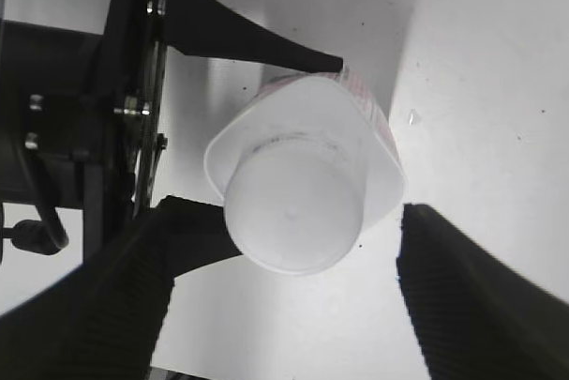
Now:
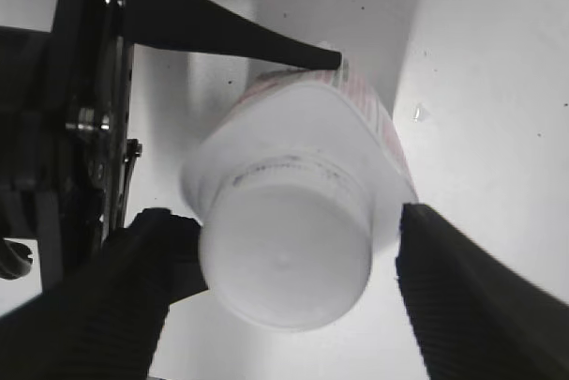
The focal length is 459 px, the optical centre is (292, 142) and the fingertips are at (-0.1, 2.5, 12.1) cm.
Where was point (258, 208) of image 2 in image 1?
[273, 169]
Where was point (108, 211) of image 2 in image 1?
[139, 191]
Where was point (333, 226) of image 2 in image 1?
[332, 184]
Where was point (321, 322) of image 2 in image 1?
[321, 267]
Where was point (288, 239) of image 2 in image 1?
[296, 194]
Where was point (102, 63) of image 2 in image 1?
[143, 62]
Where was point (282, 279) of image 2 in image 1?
[290, 228]
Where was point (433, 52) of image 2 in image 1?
[425, 63]
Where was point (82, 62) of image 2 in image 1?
[126, 60]
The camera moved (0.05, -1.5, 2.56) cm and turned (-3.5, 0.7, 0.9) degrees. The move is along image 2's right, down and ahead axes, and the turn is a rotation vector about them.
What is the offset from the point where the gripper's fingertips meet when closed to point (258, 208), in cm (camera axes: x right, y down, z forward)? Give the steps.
In image 1: (273, 169)
Lens distortion: small
Corrected for the turn = (273, 169) rotated by (3.5, -0.7, -0.9) degrees = (268, 141)
Parallax in y = 141 - 208 = -67 px
Pixels from centre = 141 - 142 = -1 px
Depth = (focal length · move down - pixels from centre · move ahead) / parallax = (459 · (-1.5) - (-1) · 2.56) / (-67) = (-688.5 - (-2.56)) / (-67) = -685.94 / (-67) = 10.2 cm
Right of the camera = (x - centre x) · depth / focal length = (258 - 292) · 10.2 / 459 = -0.8 cm
Down from the camera = (y - centre y) · depth / focal length = (208 - 142) · 10.2 / 459 = 1.5 cm
Offset = (right, down, depth) - fingertips = (-0.8, 1.5, 10.2) - (-0.1, 2.5, 12.1) = (-0.7, -1.0, -1.9) cm
If I closed now, would that point be between the fingertips? maybe
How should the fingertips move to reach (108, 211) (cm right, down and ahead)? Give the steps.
In image 1: (139, 191)
Lens distortion: small
Corrected for the turn = (139, 191) rotated by (3.5, -0.7, -0.9) degrees = (134, 165)
Parallax in y = 165 - 211 = -46 px
Pixels from centre = 165 - 142 = 23 px
Depth = (focal length · move down - pixels from centre · move ahead) / parallax = (459 · (-1.5) - 23 · 2.56) / (-46) = (-688.5 - 58.88) / (-46) = -747.38 / (-46) = 16.2 cm
Right of the camera = (x - centre x) · depth / focal length = (108 - 292) · 16.2 / 459 = -6.5 cm
Down from the camera = (y - centre y) · depth / focal length = (211 - 142) · 16.2 / 459 = 2.4 cm
Offset = (right, down, depth) - fingertips = (-6.5, 2.4, 16.2) - (-0.1, 2.5, 12.1) = (-6.4, -0.1, 4.1) cm
If I closed now, would that point be between the fingertips? no
